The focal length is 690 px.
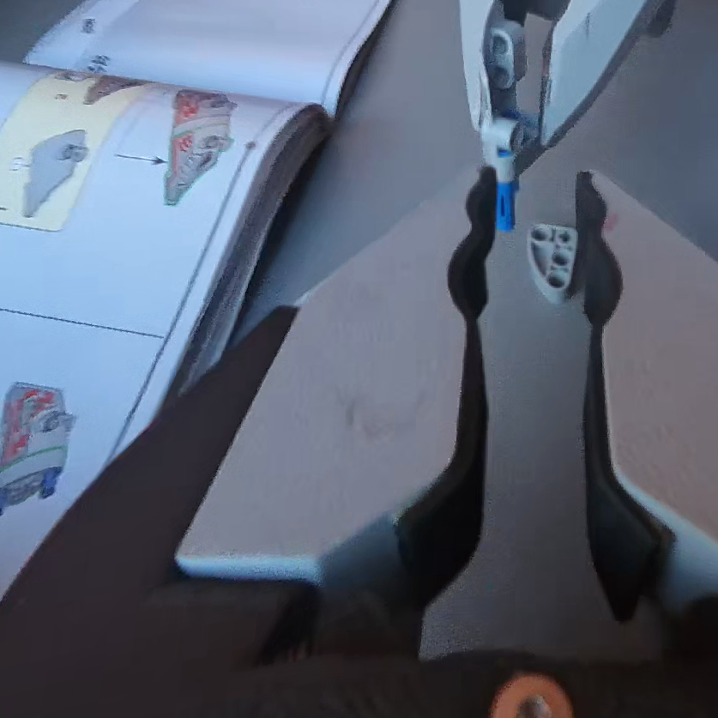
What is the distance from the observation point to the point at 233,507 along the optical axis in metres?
0.078

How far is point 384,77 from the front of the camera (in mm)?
260

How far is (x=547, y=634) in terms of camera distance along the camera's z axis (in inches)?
6.39

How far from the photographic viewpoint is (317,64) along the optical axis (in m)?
0.260

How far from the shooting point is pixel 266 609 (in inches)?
2.73

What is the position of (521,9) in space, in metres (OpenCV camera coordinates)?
(0.042, -0.094, 0.168)

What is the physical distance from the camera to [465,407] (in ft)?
0.267

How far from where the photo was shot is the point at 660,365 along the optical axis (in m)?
0.080

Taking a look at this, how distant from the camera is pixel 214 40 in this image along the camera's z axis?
10.96 inches

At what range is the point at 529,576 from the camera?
0.554 feet

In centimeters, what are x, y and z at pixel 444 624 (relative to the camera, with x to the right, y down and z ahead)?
(2.2, 5.8, 17.0)
